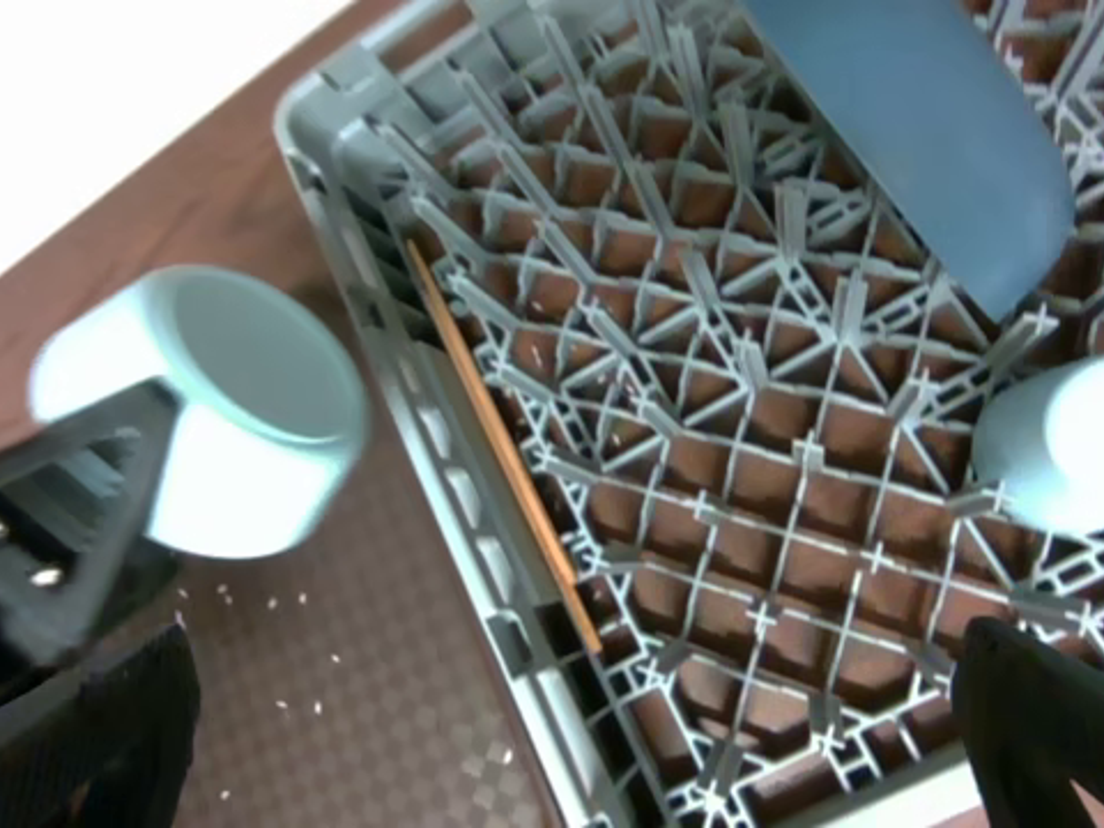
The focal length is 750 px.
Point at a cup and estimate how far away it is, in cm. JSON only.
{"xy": [201, 330], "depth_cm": 25.6}
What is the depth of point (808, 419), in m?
0.40
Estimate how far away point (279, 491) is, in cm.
26.2
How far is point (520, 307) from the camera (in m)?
0.46
